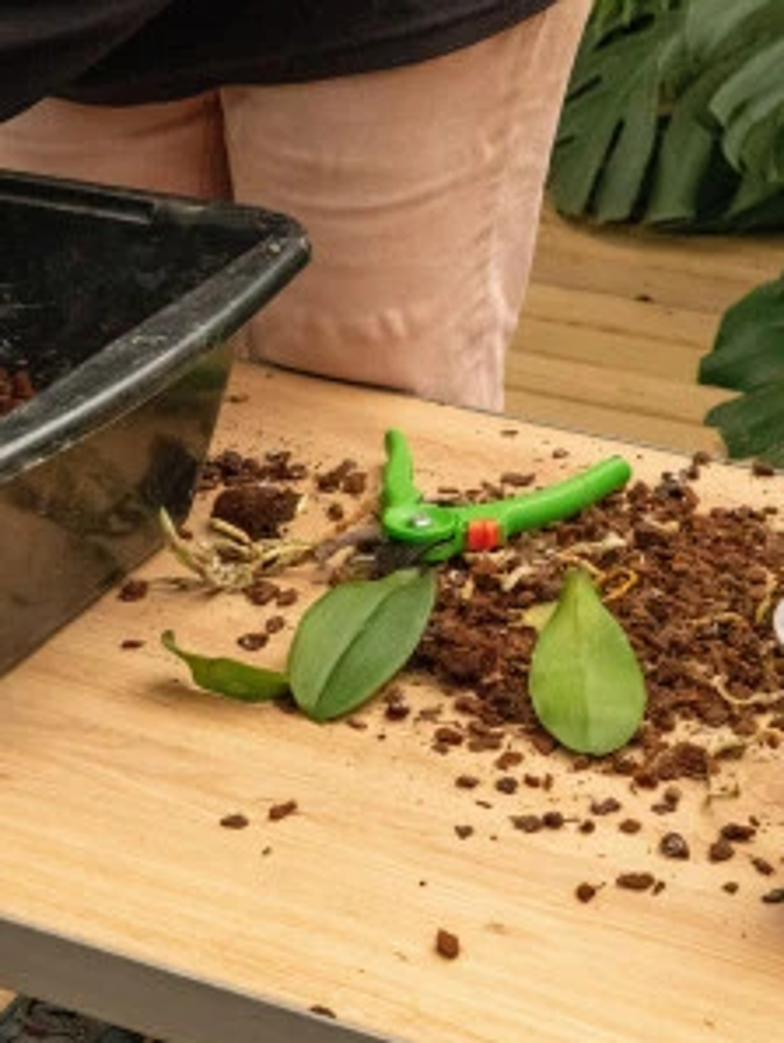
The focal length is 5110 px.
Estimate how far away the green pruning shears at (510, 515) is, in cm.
251.1
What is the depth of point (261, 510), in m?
2.546
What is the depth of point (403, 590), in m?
2.402
